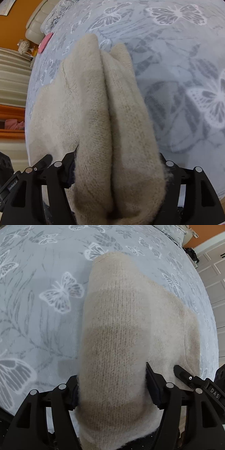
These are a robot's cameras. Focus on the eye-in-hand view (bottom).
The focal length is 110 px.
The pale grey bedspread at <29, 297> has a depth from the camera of 0.121 m.
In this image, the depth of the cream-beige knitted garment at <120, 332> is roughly 0.095 m.
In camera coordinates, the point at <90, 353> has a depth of 0.094 m.
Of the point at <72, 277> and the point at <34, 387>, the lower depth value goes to the point at <34, 387>.
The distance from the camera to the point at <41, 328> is 0.126 m.
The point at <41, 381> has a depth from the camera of 0.112 m.
